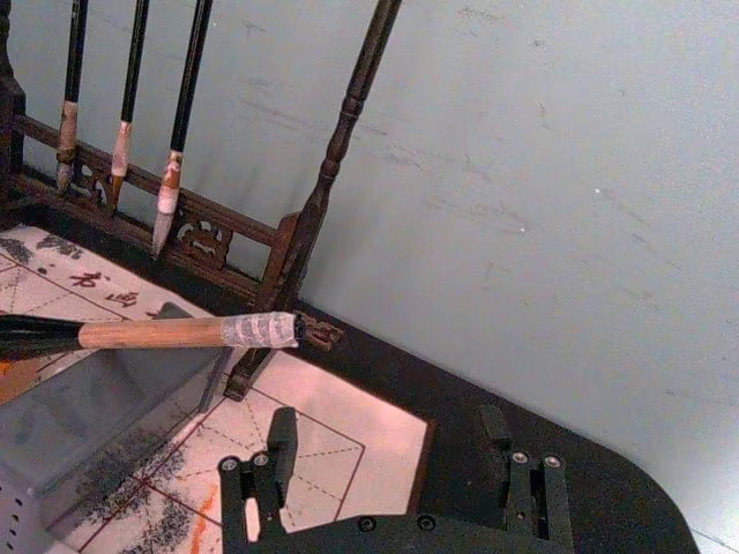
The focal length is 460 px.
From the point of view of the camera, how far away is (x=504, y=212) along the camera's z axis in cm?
38.4

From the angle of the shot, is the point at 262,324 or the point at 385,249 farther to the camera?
the point at 385,249

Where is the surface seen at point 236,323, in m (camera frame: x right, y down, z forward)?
(-0.056, 0.020, 0.195)

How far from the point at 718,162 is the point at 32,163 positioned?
639mm

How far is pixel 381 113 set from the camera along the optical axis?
382 millimetres

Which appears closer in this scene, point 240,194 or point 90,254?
point 90,254

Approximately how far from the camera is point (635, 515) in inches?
14.18

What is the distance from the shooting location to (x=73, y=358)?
293 millimetres

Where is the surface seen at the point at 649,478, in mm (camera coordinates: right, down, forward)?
(257, 183, 409)

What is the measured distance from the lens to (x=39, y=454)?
0.173 m

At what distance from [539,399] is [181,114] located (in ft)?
1.279

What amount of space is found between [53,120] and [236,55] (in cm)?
22.4

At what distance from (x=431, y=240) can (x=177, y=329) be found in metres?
0.256

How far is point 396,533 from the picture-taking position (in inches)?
3.80

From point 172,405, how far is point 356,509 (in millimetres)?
126

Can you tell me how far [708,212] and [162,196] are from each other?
15.79 inches

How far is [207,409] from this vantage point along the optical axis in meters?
0.293

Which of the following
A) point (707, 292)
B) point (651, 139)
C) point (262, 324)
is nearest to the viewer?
point (262, 324)

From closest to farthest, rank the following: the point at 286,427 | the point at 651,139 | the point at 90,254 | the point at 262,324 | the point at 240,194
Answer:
the point at 286,427 → the point at 262,324 → the point at 651,139 → the point at 90,254 → the point at 240,194

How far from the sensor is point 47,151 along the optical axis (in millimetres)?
481

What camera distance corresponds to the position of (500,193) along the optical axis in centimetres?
37.9

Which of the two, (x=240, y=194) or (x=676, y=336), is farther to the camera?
(x=240, y=194)

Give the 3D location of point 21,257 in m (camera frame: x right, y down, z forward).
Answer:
(-0.277, -0.016, 0.361)
